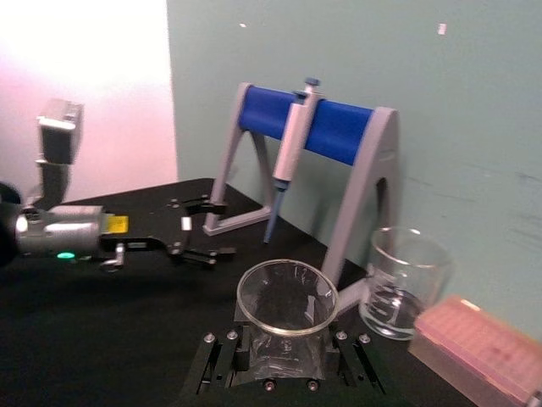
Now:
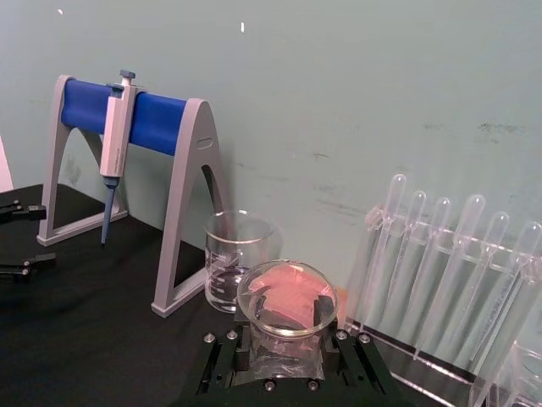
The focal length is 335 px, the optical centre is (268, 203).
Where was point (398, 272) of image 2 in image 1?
out of view
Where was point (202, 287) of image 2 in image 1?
[358, 302]
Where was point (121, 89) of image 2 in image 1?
[305, 96]
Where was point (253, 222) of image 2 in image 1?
[422, 244]
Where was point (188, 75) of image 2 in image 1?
[365, 82]
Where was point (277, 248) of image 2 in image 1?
[445, 276]
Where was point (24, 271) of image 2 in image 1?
[212, 261]
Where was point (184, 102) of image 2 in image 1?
[369, 110]
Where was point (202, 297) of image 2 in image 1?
[357, 311]
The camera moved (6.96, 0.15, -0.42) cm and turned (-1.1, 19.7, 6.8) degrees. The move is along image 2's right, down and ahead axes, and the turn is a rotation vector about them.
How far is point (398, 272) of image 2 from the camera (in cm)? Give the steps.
Match in image 1: out of view, so can't triangulate
Depth ≈ 40.6 cm
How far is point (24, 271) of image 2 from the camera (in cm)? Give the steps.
Match in image 1: (212, 261)
Lens distortion: small
With the camera's turn undone = (212, 261) rotated by (1.1, -19.7, -6.8) degrees = (90, 276)
Shift in x = 90 − 24 = 66 px
Pixels from centre = 90 − 268 = -178 px
Depth = (focal length × move right − pixels from centre × move ahead) ÷ shift = (335 × 6.96 − (-178) × (-0.42)) ÷ 66 = (2331.6 − 74.76) ÷ 66 = 2256.84 ÷ 66 = 34.2 cm
